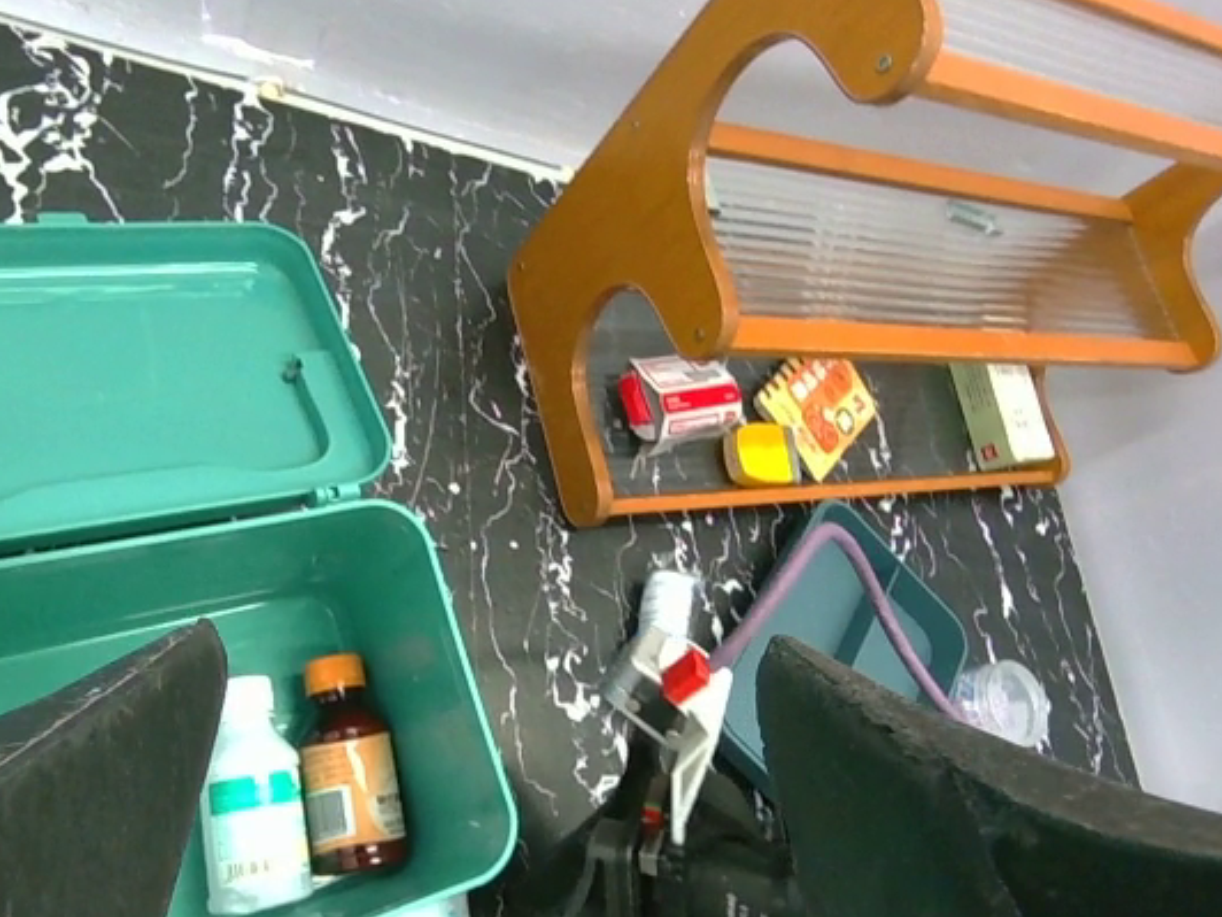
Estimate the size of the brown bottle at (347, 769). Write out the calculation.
Real size ≈ 9.8 cm
Endpoints: (331, 655), (362, 869)
Size in pixels = √((362 - 331)² + (869 - 655)²) = 216 px
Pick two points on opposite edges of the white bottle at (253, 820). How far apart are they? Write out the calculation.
Real size ≈ 9.9 cm
Endpoints: (244, 676), (260, 908)
Size in pixels = √((260 - 244)² + (908 - 676)²) = 233 px
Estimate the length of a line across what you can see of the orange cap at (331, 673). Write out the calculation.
Real size ≈ 2.7 cm
Endpoints: (306, 679), (362, 667)
Size in pixels = √((362 - 306)² + (679 - 667)²) = 57 px
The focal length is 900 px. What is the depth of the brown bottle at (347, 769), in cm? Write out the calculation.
Depth = focal length × real size / size in pixels = 900 × 9.8 / 216 = 40.8 cm
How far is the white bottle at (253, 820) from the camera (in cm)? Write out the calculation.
Depth = focal length × real size / size in pixels = 900 × 9.9 / 233 = 38.2 cm
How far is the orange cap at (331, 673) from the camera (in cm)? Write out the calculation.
Depth = focal length × real size / size in pixels = 900 × 2.7 / 57 = 42.6 cm
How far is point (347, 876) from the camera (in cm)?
40.7
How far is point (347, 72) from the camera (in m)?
0.588
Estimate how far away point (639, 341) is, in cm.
63.9
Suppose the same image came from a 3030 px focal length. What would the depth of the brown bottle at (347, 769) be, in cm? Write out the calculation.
Depth = focal length × real size / size in pixels = 3030 × 9.8 / 216 = 137.5 cm
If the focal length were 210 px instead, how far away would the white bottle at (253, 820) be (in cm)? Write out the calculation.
Depth = focal length × real size / size in pixels = 210 × 9.9 / 233 = 8.9 cm
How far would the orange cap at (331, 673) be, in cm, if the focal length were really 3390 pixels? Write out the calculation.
Depth = focal length × real size / size in pixels = 3390 × 2.7 / 57 = 160.6 cm
